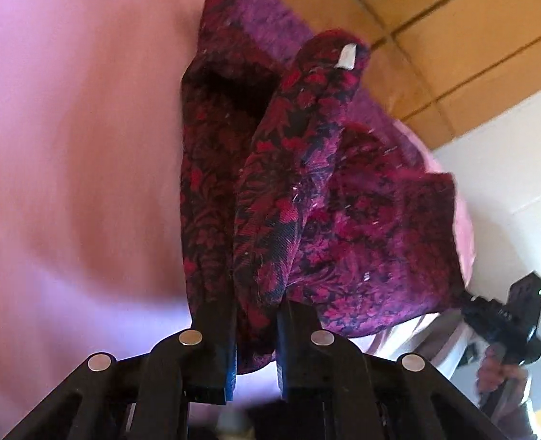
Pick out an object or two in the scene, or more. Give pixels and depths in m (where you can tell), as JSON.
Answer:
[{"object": "pink bed cover", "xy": [16, 128], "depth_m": 0.098}, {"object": "small white label", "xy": [347, 56]}, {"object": "dark red patterned garment", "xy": [304, 195]}]

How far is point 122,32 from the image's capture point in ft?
0.55

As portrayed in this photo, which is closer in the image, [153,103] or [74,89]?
[74,89]

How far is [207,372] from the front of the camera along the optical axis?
66 millimetres

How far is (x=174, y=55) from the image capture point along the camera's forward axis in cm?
20.2

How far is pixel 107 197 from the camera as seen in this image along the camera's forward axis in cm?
12.8

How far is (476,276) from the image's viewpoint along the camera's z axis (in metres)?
1.01

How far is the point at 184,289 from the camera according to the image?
14.1 centimetres

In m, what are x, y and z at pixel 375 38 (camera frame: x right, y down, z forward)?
(0.262, -0.438, 0.588)

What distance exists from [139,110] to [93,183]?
0.06 m

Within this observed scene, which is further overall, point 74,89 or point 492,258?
point 492,258

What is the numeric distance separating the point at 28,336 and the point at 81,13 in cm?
21.4

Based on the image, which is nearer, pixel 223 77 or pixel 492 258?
pixel 223 77

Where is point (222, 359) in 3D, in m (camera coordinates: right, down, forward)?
(-0.012, 0.037, 0.071)

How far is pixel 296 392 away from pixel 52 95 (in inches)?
6.85

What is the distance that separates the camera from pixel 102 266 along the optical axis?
0.378 ft

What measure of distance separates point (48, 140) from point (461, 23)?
890mm

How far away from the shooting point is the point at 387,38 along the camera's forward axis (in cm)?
59.1
